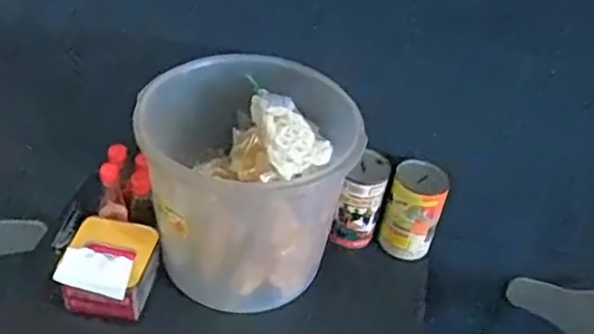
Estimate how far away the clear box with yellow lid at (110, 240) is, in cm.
85.8
